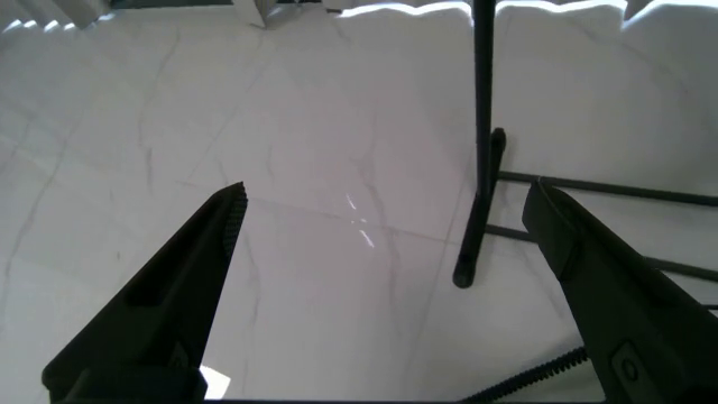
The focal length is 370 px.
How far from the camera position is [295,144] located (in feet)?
3.47

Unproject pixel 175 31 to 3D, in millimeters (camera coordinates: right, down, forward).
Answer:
(-773, -734, 1558)

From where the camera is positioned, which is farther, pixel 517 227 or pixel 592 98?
pixel 592 98

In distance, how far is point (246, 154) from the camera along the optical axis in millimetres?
1085

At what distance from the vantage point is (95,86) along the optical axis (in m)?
1.49

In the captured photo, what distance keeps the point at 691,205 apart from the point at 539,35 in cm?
59.8

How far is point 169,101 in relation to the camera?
1313 mm

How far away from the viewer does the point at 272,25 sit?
139.4 cm

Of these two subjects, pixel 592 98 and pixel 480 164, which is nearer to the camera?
pixel 480 164

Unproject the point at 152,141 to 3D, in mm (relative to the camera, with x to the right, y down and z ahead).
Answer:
(-683, -206, 1220)

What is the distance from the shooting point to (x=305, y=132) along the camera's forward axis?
1.07 metres

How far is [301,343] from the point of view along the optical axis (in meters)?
0.77

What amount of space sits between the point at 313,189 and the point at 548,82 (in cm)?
67.0

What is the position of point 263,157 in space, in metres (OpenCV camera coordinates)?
(-0.270, -0.133, 1.063)

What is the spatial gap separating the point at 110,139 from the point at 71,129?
23.5cm

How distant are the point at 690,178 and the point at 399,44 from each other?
82.4 centimetres

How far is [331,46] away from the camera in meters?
1.24

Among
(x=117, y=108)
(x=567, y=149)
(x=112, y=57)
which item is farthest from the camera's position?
(x=112, y=57)

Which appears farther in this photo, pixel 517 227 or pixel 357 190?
pixel 357 190

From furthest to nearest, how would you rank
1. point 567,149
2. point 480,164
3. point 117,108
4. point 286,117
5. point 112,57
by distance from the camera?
point 112,57, point 117,108, point 286,117, point 567,149, point 480,164

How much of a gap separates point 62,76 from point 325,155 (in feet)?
4.63

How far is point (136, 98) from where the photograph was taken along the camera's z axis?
1377 mm

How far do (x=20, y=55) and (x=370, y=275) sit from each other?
2.17 m
